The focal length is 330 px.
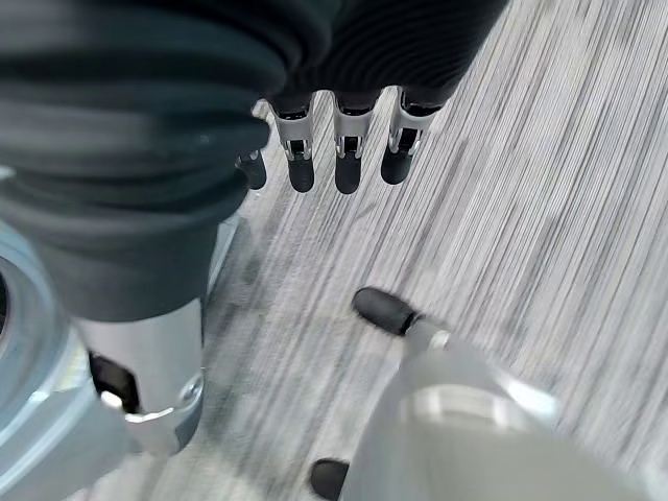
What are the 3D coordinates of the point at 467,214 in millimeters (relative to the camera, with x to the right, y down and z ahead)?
(269, -93, 599)

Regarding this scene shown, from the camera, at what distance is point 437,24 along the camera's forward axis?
0.06m

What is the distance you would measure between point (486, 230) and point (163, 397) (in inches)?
24.54

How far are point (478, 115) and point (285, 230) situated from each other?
1.366 feet

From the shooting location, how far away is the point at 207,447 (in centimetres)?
64.0

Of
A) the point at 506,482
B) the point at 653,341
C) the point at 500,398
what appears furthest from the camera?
the point at 653,341

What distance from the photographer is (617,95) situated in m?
0.58

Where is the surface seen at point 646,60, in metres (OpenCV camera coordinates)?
(0.583, -0.365, 0.574)

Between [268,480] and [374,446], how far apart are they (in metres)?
0.54

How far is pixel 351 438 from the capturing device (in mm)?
592

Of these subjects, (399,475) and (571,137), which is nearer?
(399,475)

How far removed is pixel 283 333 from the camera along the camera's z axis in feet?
2.07

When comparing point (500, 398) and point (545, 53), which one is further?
point (545, 53)

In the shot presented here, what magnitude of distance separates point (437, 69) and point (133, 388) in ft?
0.33

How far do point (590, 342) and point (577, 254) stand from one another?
0.15 meters

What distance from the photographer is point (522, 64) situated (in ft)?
2.00

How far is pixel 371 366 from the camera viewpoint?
1.961 feet

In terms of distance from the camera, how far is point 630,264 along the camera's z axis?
55.7 centimetres

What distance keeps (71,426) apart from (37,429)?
3.4 centimetres

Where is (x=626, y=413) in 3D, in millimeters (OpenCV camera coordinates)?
(511, 245, 544)

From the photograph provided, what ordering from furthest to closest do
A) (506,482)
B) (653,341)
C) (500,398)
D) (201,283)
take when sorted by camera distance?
(653,341) > (500,398) > (506,482) > (201,283)

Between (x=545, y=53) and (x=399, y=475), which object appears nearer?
(x=399, y=475)

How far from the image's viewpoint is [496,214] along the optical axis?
1.944 feet
